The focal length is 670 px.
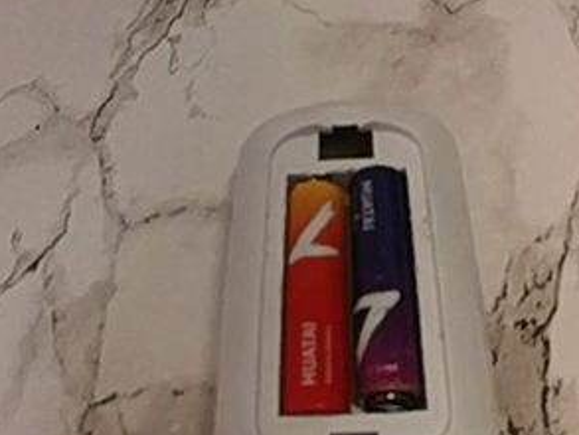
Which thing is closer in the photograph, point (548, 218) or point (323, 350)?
point (323, 350)

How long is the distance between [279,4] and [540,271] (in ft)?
0.341

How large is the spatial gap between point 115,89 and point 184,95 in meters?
0.021

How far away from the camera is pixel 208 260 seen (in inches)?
5.42

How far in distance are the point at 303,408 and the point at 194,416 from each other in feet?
0.111

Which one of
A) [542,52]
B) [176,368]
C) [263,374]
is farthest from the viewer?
[542,52]

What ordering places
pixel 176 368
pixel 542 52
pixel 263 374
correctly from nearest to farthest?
pixel 263 374
pixel 176 368
pixel 542 52

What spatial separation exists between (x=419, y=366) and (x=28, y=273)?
0.092 m

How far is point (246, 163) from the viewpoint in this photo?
0.130 m

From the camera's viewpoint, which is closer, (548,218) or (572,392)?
(572,392)

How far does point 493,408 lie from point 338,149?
0.177 feet

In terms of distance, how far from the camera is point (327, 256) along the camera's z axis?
10.9 centimetres

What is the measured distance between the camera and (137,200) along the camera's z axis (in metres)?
0.149

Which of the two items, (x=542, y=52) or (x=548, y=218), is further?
(x=542, y=52)

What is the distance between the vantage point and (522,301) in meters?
0.121

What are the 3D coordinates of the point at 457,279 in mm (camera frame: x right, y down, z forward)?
(27, 10, 106)

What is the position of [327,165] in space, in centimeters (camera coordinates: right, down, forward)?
(0.7, -0.9, 12.1)

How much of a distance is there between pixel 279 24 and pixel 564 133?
8.0 centimetres

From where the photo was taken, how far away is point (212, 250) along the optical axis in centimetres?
13.9

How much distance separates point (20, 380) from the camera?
0.129 metres

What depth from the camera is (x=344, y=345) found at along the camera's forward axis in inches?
3.92

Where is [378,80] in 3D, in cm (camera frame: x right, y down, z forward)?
(2.1, -3.3, 15.8)

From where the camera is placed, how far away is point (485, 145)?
14.2 cm
